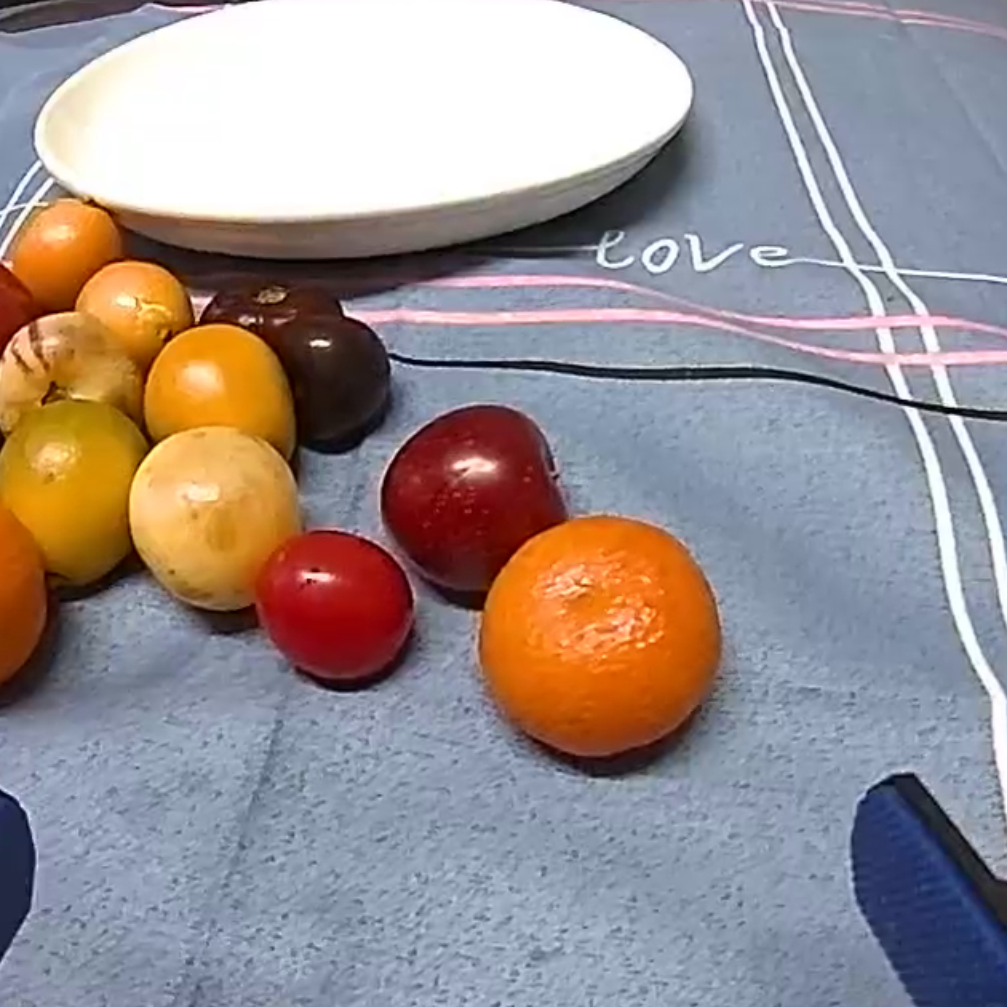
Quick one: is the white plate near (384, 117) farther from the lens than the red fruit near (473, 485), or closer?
farther
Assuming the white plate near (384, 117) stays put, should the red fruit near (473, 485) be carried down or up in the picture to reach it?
up
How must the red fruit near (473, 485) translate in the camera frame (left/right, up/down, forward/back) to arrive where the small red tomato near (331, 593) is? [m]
left: 0.027 metres, down: 0.021 metres, back: 0.011 metres
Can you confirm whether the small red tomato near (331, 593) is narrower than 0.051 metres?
yes
